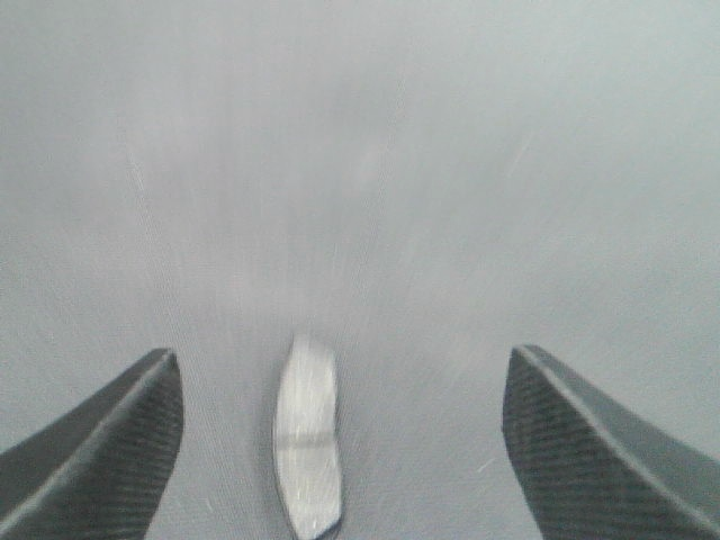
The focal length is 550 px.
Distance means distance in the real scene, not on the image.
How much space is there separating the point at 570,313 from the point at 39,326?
364 millimetres

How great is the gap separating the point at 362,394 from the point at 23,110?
14.44 inches

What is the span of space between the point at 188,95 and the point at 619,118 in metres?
0.406

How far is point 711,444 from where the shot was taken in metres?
0.363

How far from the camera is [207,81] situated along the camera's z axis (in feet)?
1.685

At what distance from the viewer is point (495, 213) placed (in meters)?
0.454

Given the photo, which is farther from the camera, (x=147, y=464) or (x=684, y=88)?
(x=684, y=88)

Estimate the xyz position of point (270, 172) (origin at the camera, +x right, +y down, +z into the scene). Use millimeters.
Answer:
(-62, -59, 457)

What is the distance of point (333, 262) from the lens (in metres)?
0.412

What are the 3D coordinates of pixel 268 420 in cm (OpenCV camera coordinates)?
(-4.8, 10.8, 34.3)

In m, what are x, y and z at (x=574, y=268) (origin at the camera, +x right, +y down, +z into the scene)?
(0.175, 0.018, 0.430)

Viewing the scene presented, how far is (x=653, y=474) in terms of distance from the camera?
0.077 m

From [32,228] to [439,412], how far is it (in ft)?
1.027

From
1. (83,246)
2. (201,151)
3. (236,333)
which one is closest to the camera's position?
(236,333)

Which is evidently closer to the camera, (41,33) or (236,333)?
(236,333)

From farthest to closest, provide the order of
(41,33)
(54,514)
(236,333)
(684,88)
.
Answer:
(684,88)
(41,33)
(236,333)
(54,514)

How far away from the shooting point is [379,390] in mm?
360

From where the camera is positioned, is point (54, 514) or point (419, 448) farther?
point (419, 448)

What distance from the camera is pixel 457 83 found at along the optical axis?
1.788ft

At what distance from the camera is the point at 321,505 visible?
30.7 centimetres

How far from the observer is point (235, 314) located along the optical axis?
1.249ft

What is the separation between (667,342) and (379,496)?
9.32 inches

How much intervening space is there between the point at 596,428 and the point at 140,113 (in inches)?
18.54
